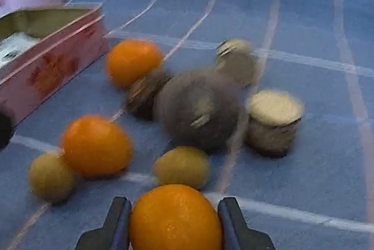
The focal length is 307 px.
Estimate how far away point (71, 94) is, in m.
0.246
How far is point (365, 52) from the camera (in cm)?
28.9
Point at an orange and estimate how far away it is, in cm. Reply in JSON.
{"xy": [175, 240], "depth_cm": 9.4}
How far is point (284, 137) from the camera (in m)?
0.165
